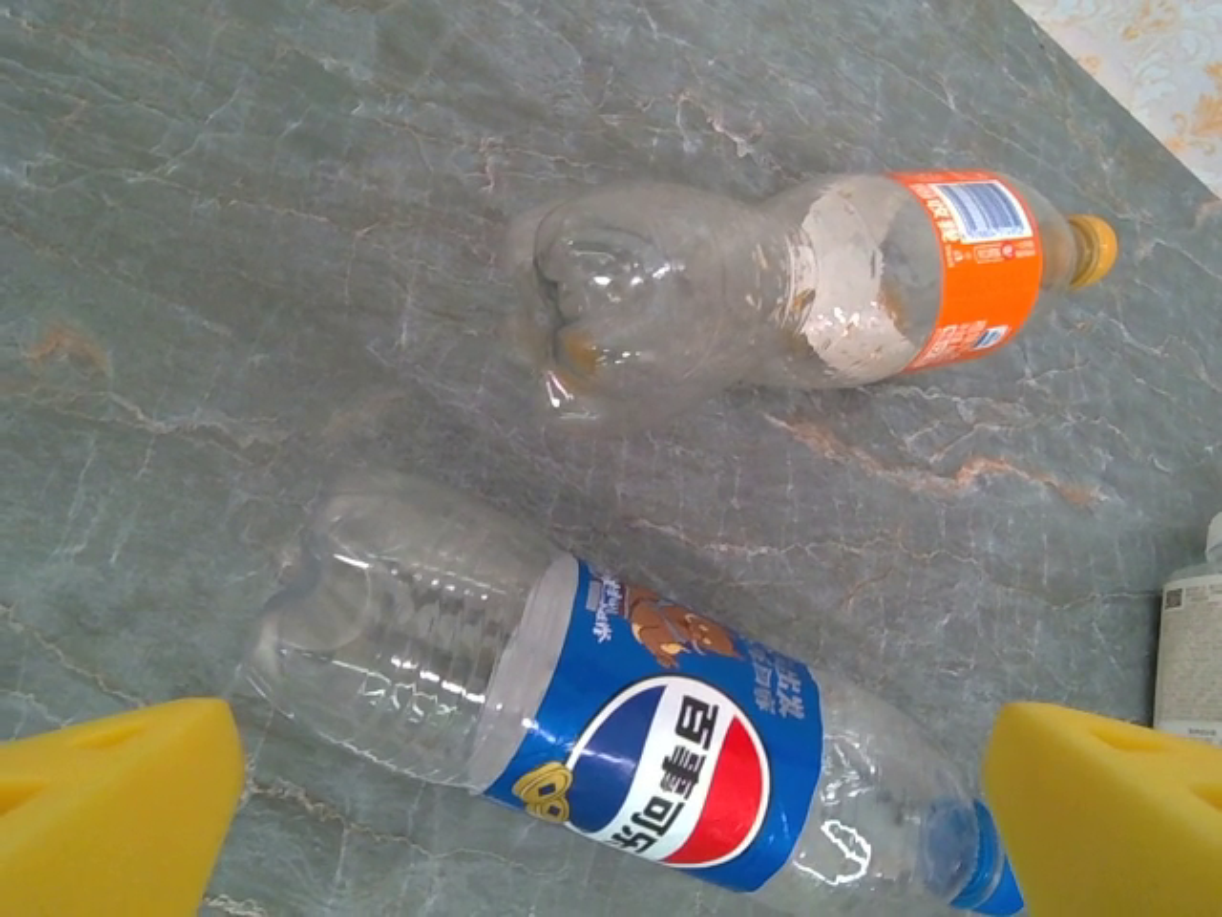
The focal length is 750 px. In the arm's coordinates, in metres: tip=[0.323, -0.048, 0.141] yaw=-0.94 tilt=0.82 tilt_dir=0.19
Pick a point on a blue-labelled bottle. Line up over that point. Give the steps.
Blue-labelled bottle: pixel (648, 736)
Going straight down, the gripper lands at: (465, 710)
Gap right in the image ≈ 0.042 m
Gap up in the image ≈ -0.007 m
Image right, in the arm's axes = (cos(yaw), sin(yaw)) = (cos(-0.94), sin(-0.94)) = (0.590, -0.808)
Image up, in the arm's axes = (-sin(yaw), cos(yaw)) = (0.808, 0.590)
Move = gap right * image right + gap up * image up = 0.042 * (0.590, -0.808) + (-0.007) * (0.808, 0.590) = (0.019, -0.038) m
Goal = tip + move = (0.323, -0.048) + (0.019, -0.038) = (0.342, -0.086) m
Length of the move = sqrt(0.019^2 + (-0.038)^2) = 0.042 m
Lined up to begin with (within 0.02 m)? 0.042 >= 0.02, so no
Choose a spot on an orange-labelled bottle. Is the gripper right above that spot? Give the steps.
Orange-labelled bottle: pixel (802, 289)
Going straight down, the gripper lands at: (465, 710)
Gap right in the image ≈ 0.089 m
Gap up in the image ≈ 0.112 m
Image right, in the arm's axes = (cos(yaw), sin(yaw)) = (cos(-0.94), sin(-0.94)) = (0.590, -0.808)
Image up, in the arm's axes = (-sin(yaw), cos(yaw)) = (0.808, 0.590)
Move = gap right * image right + gap up * image up = 0.089 * (0.590, -0.808) + 0.112 * (0.808, 0.590) = (0.143, -0.006) m
Goal = tip + move = (0.323, -0.048) + (0.143, -0.006) = (0.466, -0.054) m
Length of the move = sqrt(0.143^2 + (-0.006)^2) = 0.143 m
Lined up (within 0.02 m)? 0.143 >= 0.02, so no
